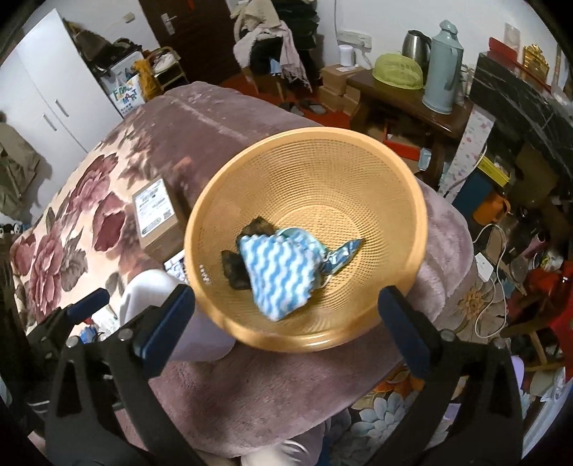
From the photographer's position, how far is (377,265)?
25.1cm

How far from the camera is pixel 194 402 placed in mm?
231

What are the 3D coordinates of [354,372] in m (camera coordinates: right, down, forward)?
(0.089, 0.180, 0.221)

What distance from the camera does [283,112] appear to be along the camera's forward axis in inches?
22.12

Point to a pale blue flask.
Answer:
(442, 68)

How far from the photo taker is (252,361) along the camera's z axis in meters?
0.255

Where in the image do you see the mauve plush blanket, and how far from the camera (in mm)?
[222, 118], 547 mm

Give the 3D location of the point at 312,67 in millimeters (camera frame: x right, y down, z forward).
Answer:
(207, -1163, 1269)

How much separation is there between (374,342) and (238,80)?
8.157 feet

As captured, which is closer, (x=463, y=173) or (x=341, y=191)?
(x=341, y=191)

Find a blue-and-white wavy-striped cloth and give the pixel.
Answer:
(283, 269)

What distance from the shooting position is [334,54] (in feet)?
3.897

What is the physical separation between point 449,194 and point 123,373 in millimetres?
1004

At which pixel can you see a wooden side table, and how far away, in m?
(405, 97), 0.650 m

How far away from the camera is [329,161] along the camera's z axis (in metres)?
0.303

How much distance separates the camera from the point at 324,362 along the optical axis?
0.762 ft

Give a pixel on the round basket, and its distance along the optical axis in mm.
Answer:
[308, 201], 347 mm

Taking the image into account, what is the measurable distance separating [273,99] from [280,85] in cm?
20.1

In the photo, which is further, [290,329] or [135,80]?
[135,80]

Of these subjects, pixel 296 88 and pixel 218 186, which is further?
pixel 296 88

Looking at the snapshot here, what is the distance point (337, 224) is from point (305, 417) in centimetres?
27.6

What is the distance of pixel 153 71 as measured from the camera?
113.6cm
